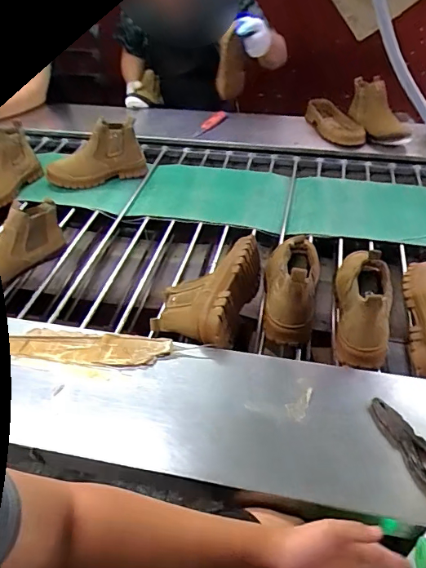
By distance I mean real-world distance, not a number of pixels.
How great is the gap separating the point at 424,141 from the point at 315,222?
549 mm

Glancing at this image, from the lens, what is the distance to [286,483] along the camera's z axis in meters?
0.629

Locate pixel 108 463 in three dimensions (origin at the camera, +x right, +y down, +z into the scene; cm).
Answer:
(-15.2, 26.2, 66.2)

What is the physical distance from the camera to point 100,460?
0.665 meters

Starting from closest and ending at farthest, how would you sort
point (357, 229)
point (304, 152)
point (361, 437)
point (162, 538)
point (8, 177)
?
point (162, 538)
point (361, 437)
point (357, 229)
point (8, 177)
point (304, 152)

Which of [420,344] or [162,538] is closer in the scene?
[162,538]

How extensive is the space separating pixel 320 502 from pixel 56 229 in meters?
0.750

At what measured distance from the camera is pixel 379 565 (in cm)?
49.5

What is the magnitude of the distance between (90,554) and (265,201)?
3.147 feet

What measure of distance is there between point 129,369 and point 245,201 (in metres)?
0.624

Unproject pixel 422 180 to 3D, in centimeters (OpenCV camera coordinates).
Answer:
(64.8, -31.9, 140.9)

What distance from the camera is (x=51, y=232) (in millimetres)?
988

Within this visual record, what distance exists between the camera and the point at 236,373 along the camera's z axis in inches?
30.24

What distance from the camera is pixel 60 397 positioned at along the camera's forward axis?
0.748 meters

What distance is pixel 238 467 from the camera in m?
0.646

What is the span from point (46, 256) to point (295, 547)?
2.573ft

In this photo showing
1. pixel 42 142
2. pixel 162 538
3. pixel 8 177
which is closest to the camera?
pixel 162 538

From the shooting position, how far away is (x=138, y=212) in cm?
119.9

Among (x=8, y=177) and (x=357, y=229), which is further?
(x=8, y=177)

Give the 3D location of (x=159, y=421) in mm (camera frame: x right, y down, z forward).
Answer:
(-83, 214, 707)

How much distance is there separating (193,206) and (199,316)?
43.1 centimetres

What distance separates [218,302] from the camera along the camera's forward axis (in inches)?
32.25

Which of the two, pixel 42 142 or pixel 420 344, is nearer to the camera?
pixel 420 344
